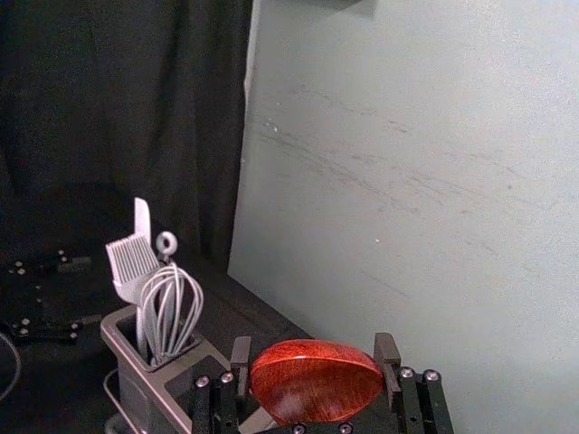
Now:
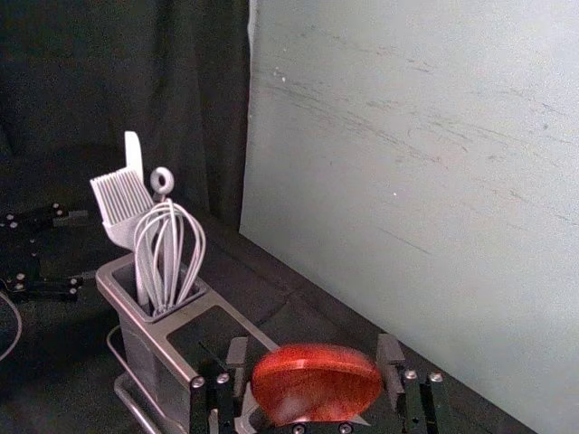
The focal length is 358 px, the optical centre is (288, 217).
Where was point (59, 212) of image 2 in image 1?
[63, 259]
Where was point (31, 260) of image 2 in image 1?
[36, 306]
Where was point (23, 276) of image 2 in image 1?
[28, 321]
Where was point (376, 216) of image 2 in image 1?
[360, 260]
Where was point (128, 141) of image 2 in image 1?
[139, 209]
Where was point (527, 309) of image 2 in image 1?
[500, 354]
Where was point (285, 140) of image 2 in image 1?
[275, 185]
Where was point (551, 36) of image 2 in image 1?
[510, 111]
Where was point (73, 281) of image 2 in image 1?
[74, 326]
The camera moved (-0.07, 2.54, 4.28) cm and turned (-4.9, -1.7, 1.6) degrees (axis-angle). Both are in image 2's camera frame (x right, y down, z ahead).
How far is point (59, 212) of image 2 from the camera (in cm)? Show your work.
In image 1: (63, 259)
Lens distortion: small
With the camera's turn undone = (63, 259) rotated by (4.9, 1.7, -1.6) degrees = (80, 234)
Parallax in y = 234 − 212 = 22 px
Pixels from centre = 234 − 217 = 17 px
Depth = (focal length × move down − pixels from centre × move ahead) / parallax = (358 × 2.54 − 17 × 4.28) / 22 = (909.32 − 72.76) / 22 = 836.56 / 22 = 38.0 cm
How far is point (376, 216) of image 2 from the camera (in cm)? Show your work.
In image 1: (360, 260)
Lens distortion: small
With the camera's turn undone = (360, 260) rotated by (4.9, 1.7, -1.6) degrees = (371, 227)
Parallax in y = 227 − 216 = 11 px
Pixels from centre = 227 − 217 = 10 px
Depth = (focal length × move down − pixels from centre × move ahead) / parallax = (358 × 2.54 − 10 × 4.28) / 11 = (909.32 − 42.8) / 11 = 866.52 / 11 = 78.8 cm
